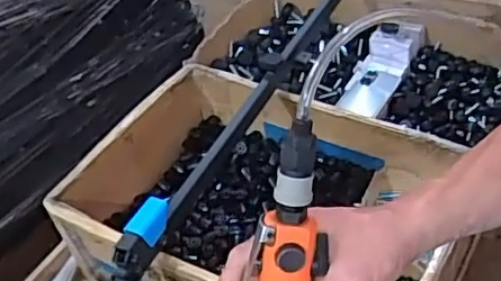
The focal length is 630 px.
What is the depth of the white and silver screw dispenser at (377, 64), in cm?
116.6
